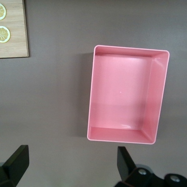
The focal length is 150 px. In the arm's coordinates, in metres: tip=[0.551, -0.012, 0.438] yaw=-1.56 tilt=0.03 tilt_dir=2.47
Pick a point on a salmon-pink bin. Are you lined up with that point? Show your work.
Salmon-pink bin: pixel (159, 98)
Where the gripper would land: (82, 93)
Offset right in the image ≈ 0.261 m
Offset up in the image ≈ -0.006 m
Image right, in the arm's axes = (cos(yaw), sin(yaw)) = (cos(-1.56), sin(-1.56)) = (0.011, -1.000)
Image up, in the arm's axes = (-sin(yaw), cos(yaw)) = (1.000, 0.011)
Move = offset right × image right + offset up × image up = 0.261 × (0.011, -1.000) + (-0.006) × (1.000, 0.011) = (-0.003, -0.261) m
Target = tip + move = (0.551, -0.012) + (-0.003, -0.261) = (0.548, -0.273) m
Distance to move = √((-0.003)² + (-0.261)²) = 0.261 m
Lined up (within 0.02 m)? 0.261 ≥ 0.02, so no
